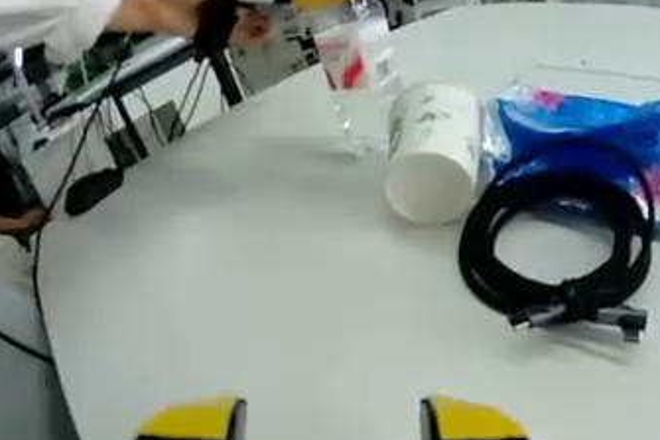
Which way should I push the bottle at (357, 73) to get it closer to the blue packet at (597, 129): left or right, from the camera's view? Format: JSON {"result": "right"}
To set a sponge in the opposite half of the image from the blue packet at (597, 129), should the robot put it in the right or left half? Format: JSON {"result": "left"}
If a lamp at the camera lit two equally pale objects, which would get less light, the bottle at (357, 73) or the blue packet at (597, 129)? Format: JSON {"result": "the bottle"}
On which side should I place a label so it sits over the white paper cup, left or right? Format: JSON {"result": "right"}
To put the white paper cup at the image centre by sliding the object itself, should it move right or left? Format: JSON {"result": "left"}
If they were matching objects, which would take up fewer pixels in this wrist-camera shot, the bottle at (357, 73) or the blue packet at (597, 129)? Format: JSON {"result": "the bottle"}
